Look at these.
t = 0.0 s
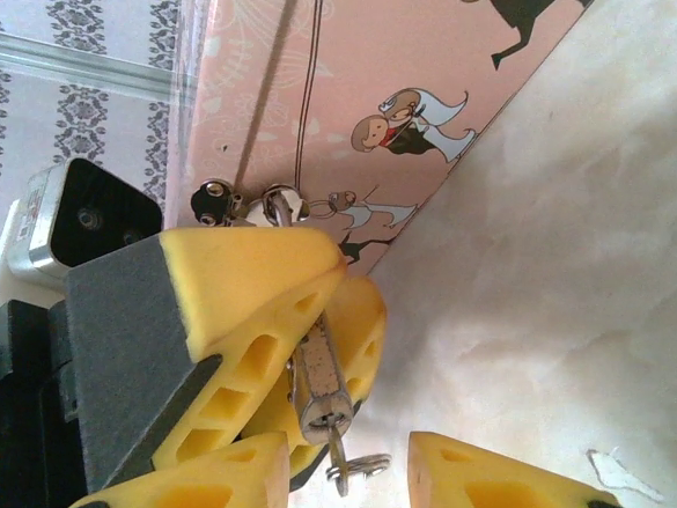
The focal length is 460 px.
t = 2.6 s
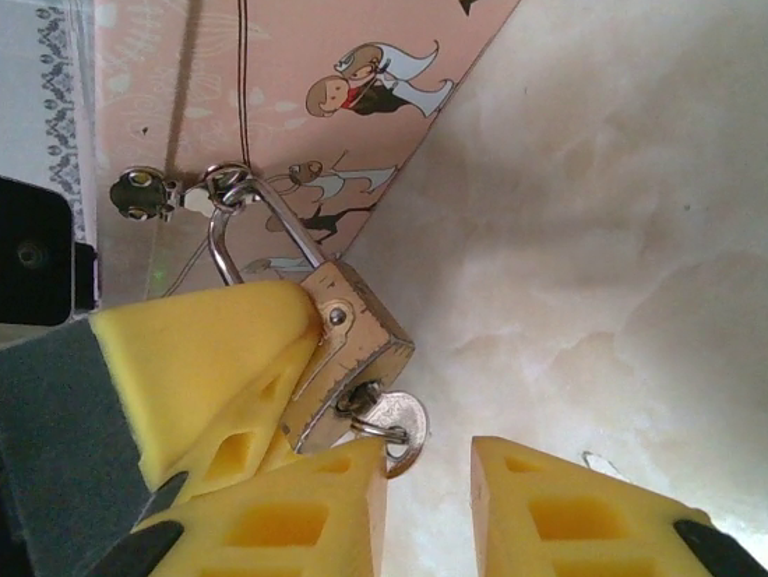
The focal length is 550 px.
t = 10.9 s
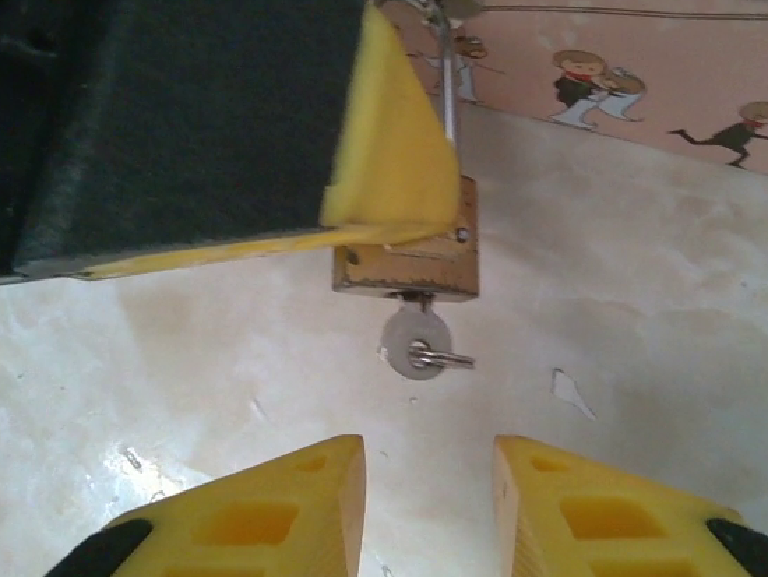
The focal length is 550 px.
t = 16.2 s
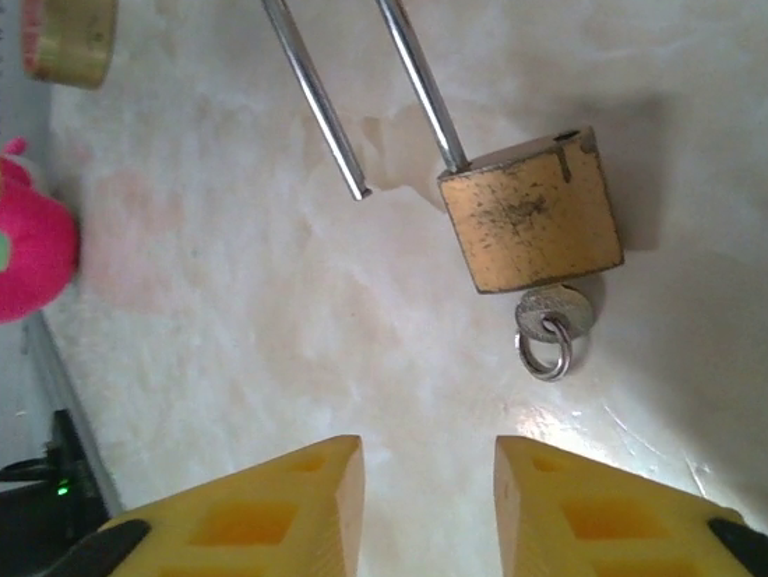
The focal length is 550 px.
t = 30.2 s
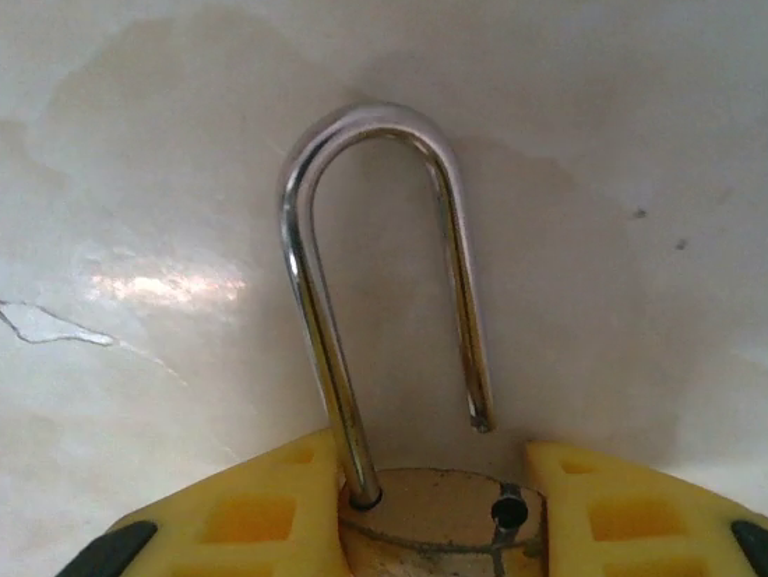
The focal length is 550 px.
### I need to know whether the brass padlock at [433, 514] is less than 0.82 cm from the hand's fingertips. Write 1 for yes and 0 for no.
0

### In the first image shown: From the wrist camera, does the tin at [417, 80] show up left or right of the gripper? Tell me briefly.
The tin at [417, 80]? right.

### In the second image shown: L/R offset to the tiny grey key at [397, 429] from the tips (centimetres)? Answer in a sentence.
That's 0.6 cm left.

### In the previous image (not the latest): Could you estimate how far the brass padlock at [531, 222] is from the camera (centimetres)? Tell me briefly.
Roughly 10.0 cm from the viewpoint.

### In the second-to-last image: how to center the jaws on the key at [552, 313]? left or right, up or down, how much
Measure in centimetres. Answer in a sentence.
It needs 2.7 cm right and 1.0 cm up.

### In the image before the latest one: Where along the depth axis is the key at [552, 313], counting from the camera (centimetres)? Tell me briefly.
Somewhere near 11.9 cm.

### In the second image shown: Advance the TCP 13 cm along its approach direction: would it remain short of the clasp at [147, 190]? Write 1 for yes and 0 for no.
0

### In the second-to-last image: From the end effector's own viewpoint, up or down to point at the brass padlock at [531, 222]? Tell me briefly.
Up, toward the brass padlock at [531, 222].

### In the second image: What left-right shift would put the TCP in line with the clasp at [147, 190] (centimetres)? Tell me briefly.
Probably 7.2 cm left.

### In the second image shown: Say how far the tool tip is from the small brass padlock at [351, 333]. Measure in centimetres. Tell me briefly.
2.7 cm, roughly.

